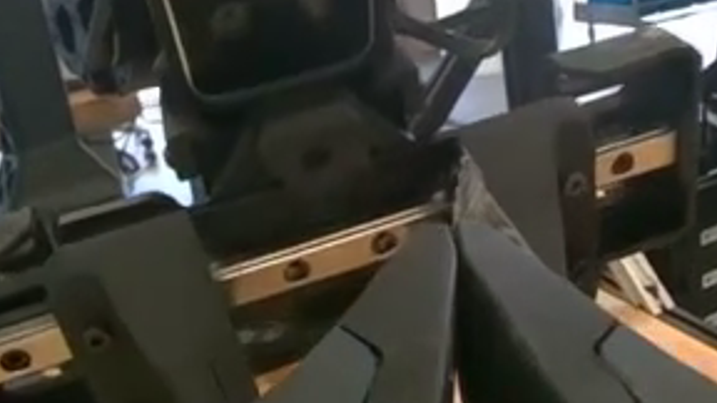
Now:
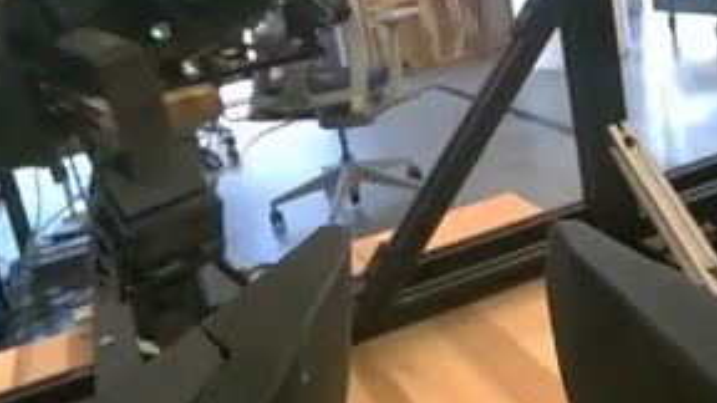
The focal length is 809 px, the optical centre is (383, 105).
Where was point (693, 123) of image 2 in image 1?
hidden
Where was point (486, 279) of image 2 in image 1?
hidden
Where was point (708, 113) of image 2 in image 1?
hidden
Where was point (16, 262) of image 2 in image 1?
out of view
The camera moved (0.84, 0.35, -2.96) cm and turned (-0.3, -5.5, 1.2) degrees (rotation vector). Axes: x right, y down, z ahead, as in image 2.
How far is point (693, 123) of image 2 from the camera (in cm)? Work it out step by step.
Same point in image 1: hidden, so can't triangulate
Depth ≈ 320.9 cm
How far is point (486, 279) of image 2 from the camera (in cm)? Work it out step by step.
Same point in image 1: hidden, so can't triangulate
Depth ≈ 63.8 cm
